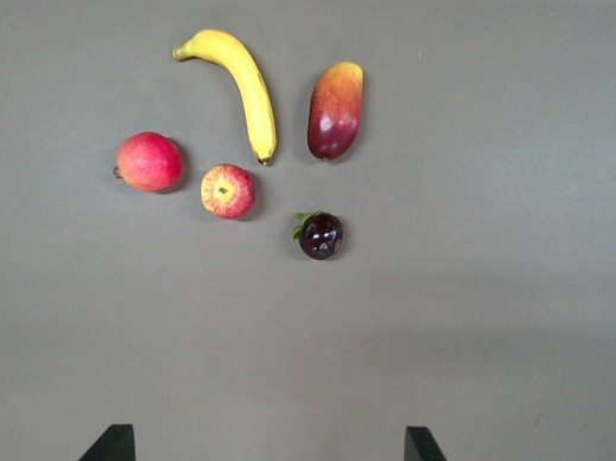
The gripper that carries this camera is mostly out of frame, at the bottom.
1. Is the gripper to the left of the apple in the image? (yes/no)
No.
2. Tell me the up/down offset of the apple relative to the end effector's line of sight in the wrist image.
I'd say 13.5 cm up.
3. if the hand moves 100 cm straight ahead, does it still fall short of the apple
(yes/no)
No.
